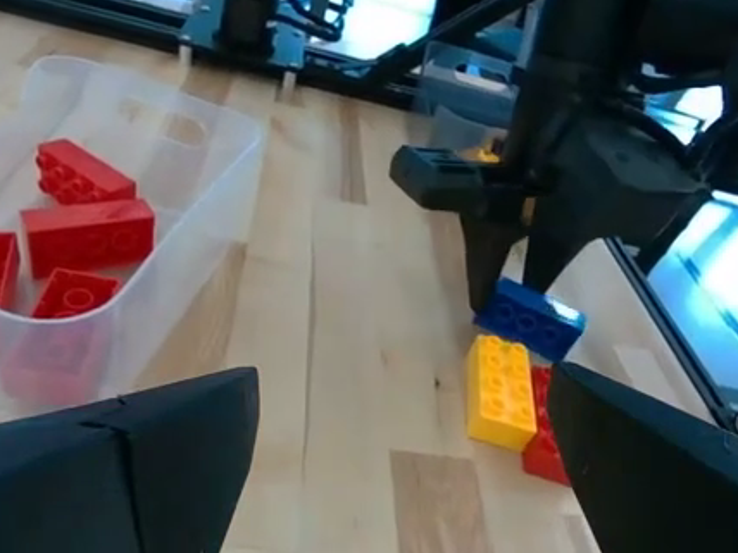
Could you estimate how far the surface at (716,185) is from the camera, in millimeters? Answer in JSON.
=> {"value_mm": 740}
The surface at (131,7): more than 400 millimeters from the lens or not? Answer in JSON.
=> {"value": true}
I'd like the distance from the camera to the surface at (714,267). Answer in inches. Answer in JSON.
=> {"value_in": 105.4}
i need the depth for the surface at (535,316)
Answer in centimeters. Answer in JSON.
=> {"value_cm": 36.3}
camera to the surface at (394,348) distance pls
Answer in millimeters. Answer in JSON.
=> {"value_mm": 340}
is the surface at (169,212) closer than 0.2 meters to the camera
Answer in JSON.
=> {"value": false}
